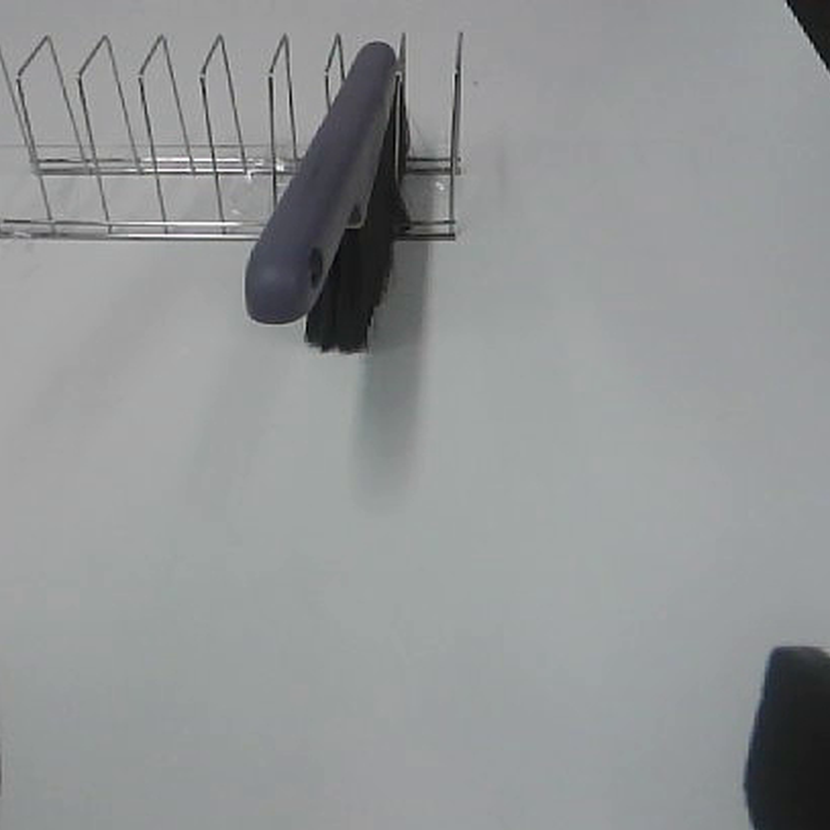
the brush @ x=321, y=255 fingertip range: 323 millimeters.
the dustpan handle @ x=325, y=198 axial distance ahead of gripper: 358 millimeters.
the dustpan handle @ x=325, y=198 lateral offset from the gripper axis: 14 millimeters left.
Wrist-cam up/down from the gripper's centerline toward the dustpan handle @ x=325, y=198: Up.
